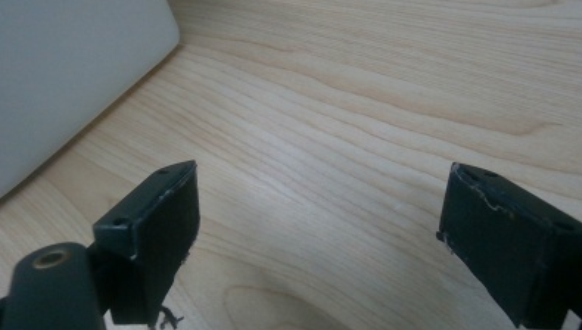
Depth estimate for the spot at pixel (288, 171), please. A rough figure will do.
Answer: 0.15 meters
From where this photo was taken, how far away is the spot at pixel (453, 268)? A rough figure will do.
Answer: 0.11 meters
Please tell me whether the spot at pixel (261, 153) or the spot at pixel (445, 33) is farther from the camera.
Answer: the spot at pixel (445, 33)
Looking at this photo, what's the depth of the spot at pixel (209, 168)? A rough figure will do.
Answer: 0.15 meters
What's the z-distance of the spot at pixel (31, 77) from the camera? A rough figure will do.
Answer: 0.15 meters
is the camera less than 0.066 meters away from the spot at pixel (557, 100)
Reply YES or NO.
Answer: NO
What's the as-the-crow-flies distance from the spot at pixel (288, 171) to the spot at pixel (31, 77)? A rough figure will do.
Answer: 0.13 meters
